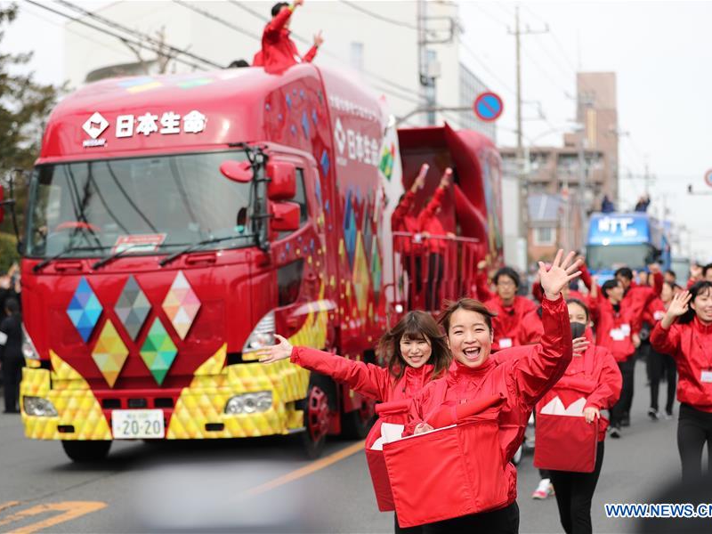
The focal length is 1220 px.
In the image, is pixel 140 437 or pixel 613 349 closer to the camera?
pixel 140 437

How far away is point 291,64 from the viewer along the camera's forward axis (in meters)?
11.6

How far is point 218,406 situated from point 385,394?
452cm

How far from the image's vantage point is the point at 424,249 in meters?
14.5

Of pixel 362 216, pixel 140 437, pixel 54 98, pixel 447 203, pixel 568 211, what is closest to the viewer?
pixel 140 437

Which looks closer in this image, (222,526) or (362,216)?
(222,526)

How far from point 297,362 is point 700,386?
3503 millimetres

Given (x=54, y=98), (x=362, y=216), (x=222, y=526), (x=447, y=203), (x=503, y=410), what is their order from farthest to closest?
(x=54, y=98), (x=447, y=203), (x=362, y=216), (x=222, y=526), (x=503, y=410)

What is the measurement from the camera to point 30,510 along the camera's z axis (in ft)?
29.8

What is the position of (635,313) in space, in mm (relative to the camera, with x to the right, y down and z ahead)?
(3126, 523, 13687)

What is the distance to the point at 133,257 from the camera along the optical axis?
10186mm

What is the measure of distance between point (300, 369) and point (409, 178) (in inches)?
218

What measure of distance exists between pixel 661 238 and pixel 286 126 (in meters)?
29.3

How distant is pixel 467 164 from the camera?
53.4 ft

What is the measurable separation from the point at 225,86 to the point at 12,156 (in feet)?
57.8

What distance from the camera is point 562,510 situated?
699cm

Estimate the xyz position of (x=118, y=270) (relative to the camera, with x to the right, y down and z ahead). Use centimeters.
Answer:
(-198, 3, 1016)

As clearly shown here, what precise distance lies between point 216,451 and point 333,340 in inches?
66.6

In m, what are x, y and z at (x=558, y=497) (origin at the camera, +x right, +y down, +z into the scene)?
(1.17, 1.33, 7.04)

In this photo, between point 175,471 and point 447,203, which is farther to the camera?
point 447,203

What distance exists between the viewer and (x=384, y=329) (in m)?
13.1

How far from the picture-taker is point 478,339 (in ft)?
16.1

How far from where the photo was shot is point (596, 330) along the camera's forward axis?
40.3 feet
